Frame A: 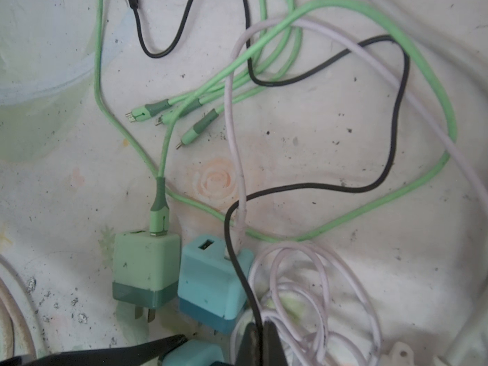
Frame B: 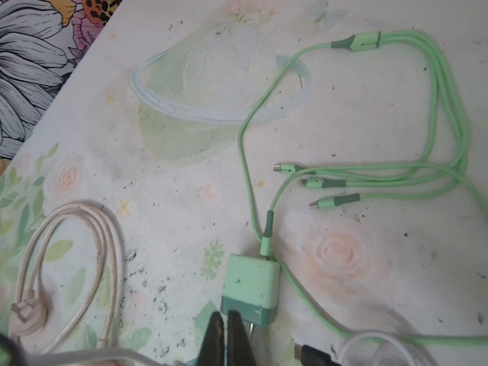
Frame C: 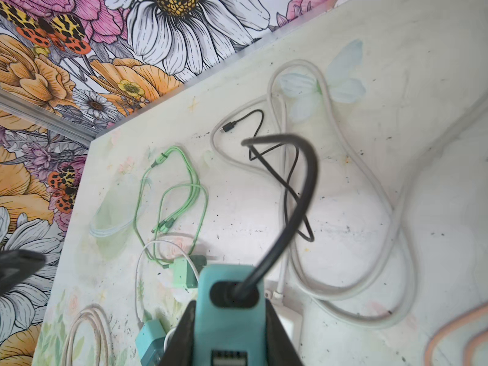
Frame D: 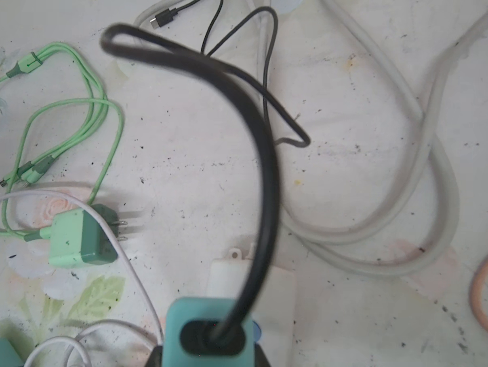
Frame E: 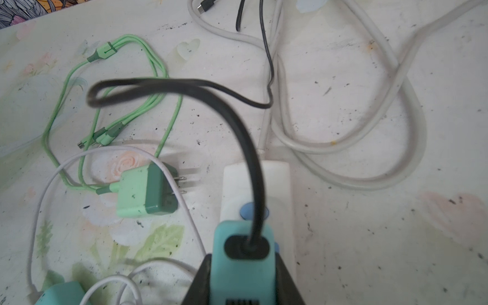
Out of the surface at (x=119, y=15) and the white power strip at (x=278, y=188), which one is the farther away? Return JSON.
{"value": "surface at (x=119, y=15)"}

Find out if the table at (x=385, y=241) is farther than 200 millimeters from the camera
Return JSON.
{"value": false}

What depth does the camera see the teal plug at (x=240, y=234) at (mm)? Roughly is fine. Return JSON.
{"value_mm": 75}

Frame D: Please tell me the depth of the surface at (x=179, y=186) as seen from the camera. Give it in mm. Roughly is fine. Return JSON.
{"value_mm": 218}

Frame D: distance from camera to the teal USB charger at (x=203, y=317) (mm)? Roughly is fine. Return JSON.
{"value_mm": 74}

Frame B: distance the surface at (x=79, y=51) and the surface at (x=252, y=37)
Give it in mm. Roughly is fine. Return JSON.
{"value_mm": 408}

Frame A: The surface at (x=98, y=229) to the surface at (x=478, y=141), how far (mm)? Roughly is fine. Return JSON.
{"value_mm": 273}

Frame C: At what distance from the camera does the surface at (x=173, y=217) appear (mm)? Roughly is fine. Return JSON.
{"value_mm": 354}

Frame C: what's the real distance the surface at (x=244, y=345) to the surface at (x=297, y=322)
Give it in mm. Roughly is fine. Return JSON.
{"value_mm": 157}

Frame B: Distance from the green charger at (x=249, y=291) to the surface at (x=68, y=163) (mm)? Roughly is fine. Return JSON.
{"value_mm": 351}

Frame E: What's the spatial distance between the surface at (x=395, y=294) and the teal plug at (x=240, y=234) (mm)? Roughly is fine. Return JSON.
{"value_mm": 120}

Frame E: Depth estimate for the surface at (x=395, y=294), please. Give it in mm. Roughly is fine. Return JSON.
{"value_mm": 119}

